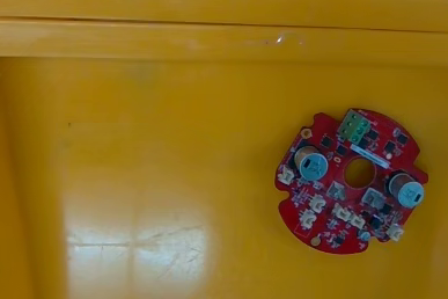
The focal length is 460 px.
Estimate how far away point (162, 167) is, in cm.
27.0
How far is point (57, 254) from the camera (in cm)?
28.8
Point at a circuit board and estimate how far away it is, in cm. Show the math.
Position in the image: (318, 202)
Endpoints: (313, 247), (387, 117)
Size in pixels = √((387 - 313)² + (247 - 117)²) = 150 px
Physical size ≈ 9.1 cm
Distance from the camera = focal length × physical size / size in pixels = 460 × 9.1 / 150 = 27.9 cm
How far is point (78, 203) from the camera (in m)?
0.275
